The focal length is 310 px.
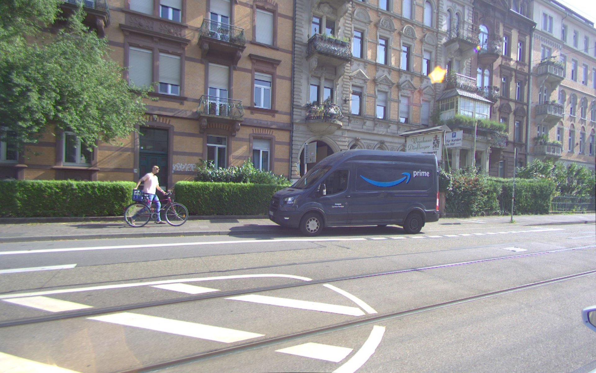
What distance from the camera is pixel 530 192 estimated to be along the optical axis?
19.7 meters

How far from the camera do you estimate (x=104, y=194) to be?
32.3ft

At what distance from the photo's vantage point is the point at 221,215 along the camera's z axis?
11298 millimetres

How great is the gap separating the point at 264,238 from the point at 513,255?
606 centimetres

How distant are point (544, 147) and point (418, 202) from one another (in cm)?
2816

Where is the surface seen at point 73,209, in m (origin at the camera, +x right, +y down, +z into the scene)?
(-7.11, 0.63, 9.57)

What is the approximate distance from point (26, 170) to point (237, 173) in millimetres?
8764

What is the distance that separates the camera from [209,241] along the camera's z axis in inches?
299

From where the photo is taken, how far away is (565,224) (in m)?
14.7

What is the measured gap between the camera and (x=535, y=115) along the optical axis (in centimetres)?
3023

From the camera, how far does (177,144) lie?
51.2 ft

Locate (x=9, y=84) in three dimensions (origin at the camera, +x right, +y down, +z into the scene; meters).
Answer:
(-7.73, -2.66, 8.11)

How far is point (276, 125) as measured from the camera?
17.9 meters

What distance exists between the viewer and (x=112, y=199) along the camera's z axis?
392 inches

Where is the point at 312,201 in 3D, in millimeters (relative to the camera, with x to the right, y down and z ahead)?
(349, 356, 9077)

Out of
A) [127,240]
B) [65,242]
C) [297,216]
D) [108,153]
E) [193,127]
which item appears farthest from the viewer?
[193,127]

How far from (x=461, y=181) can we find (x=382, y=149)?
264 inches

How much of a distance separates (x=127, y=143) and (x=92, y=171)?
75.2 inches

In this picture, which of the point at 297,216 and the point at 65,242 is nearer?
the point at 65,242

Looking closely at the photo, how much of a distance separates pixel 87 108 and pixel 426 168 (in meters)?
11.0

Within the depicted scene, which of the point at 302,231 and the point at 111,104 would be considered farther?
the point at 111,104

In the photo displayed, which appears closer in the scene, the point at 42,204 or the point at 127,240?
the point at 127,240

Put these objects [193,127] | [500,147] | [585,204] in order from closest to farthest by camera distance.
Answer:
1. [193,127]
2. [585,204]
3. [500,147]
